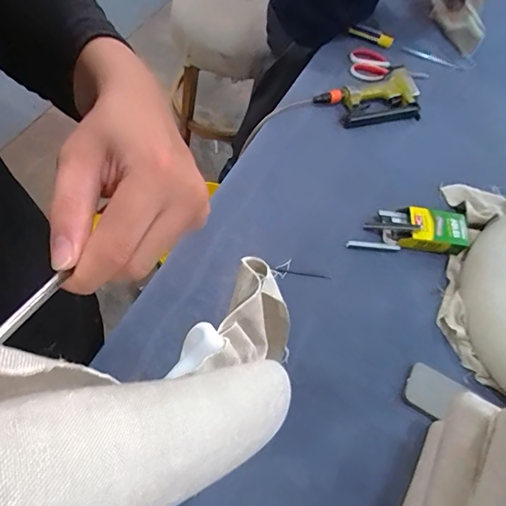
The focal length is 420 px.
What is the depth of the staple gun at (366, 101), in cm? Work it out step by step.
Edges: (312, 103), (419, 89)
True size across the line of sight ≈ 24.3 cm
Apparent size = √((419 - 312)² + (103 - 89)²) = 108 px
Depth = focal length × true size / apparent size = 420 × 24.3 / 108 = 94.5 cm
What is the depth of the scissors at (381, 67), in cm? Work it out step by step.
Edges: (352, 50), (421, 79)
True size across the line of sight ≈ 18.3 cm
Apparent size = √((421 - 352)² + (79 - 50)²) = 75 px
Depth = focal length × true size / apparent size = 420 × 18.3 / 75 = 102.5 cm
